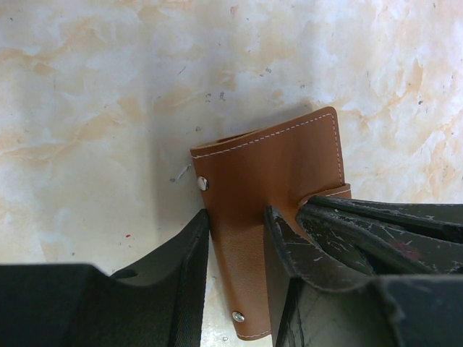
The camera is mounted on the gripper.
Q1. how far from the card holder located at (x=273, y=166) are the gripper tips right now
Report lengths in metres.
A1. 0.028 m

